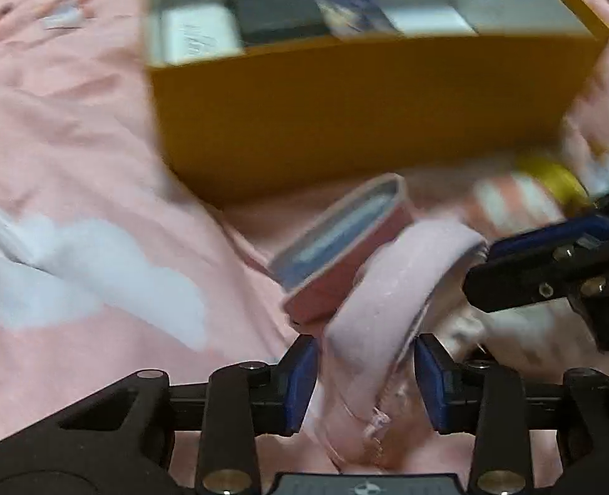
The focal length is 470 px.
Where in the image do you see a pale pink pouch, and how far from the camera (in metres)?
(396,280), 0.157 metres

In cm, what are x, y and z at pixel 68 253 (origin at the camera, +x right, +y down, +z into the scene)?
(-11.4, 0.3, 20.4)

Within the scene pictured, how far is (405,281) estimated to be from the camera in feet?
0.514

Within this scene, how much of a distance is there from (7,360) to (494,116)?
305 millimetres

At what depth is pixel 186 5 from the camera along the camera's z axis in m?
0.363

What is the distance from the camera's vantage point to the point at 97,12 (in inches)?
14.38

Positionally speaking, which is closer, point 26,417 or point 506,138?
point 26,417

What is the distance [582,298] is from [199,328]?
0.163 meters

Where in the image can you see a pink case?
(346, 249)

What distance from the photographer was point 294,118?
0.246m

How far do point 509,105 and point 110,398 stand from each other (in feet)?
0.948

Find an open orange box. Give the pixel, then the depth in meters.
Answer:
(365, 111), 0.253 meters

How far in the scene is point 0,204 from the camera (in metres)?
0.207

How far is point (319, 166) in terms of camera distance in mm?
286

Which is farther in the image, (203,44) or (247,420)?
(203,44)

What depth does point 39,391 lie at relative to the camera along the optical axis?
136 mm

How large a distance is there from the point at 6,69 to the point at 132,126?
0.165 meters

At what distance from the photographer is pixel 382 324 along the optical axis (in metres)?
0.152

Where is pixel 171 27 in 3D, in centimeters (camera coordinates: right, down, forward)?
(-11.5, -18.0, 34.6)

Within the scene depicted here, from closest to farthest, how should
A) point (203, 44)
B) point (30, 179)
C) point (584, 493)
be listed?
point (584, 493), point (30, 179), point (203, 44)
